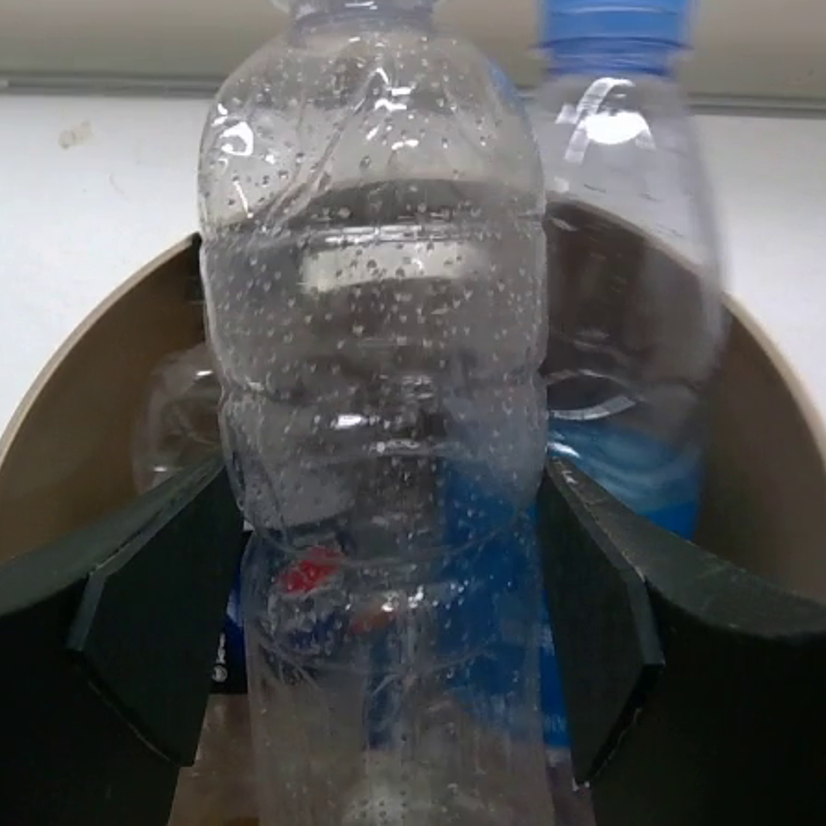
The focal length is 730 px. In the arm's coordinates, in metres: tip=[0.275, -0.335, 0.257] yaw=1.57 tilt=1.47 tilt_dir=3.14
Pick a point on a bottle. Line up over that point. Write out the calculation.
Bottle: at (374, 180)
Spot straight below the gripper: (388, 471)
Gap right in the picture ≈ -0.003 m
Gap up in the picture ≈ 0.024 m
Picture right, in the arm's axes = (cos(yaw), sin(yaw)) = (cos(1.57), sin(1.57)) = (0.001, 1.000)
Picture up, in the arm's axes = (-sin(yaw), cos(yaw)) = (-1.000, 0.001)
Move = gap right * picture right + gap up * picture up = -0.003 * (0.001, 1.000) + 0.024 * (-1.000, 0.001) = (-0.024, -0.003) m
New position = tip + move = (0.275, -0.335) + (-0.024, -0.003) = (0.251, -0.338) m
Length of the move = sqrt((-0.024)^2 + (-0.003)^2) = 0.024 m
Lined up to begin with (within 0.02 m)? 0.024 >= 0.02, so no
